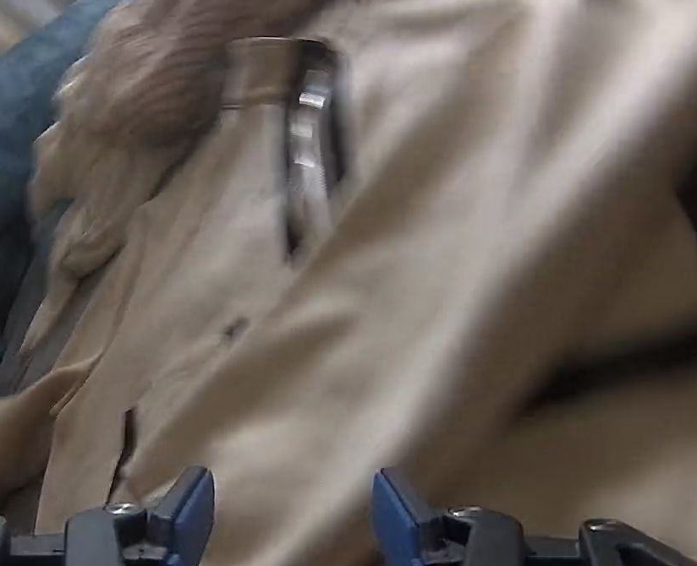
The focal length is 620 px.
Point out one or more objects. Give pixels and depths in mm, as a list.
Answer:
- jacket [447,193]: 264 mm

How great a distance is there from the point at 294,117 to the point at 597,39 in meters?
0.24

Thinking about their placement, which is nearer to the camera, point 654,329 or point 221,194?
point 654,329

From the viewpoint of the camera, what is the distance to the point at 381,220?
28.6 centimetres

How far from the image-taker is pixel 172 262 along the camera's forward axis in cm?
46.3

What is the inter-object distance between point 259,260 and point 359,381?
0.436 ft

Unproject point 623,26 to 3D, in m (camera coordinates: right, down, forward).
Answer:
(0.113, -0.106, 0.226)

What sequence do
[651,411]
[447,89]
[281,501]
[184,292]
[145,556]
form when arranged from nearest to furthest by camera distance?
[145,556]
[651,411]
[281,501]
[447,89]
[184,292]

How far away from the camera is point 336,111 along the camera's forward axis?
0.37 m

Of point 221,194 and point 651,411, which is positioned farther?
point 221,194

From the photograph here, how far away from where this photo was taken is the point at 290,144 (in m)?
0.41

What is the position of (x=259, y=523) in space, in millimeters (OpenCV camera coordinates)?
(-34, 94, 235)

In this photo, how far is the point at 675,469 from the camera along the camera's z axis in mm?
142

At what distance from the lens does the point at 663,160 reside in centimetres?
17.1

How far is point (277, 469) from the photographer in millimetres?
246

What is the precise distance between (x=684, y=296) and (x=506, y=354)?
5.6cm

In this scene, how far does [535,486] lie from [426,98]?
20.2 centimetres

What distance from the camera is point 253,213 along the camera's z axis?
391 millimetres
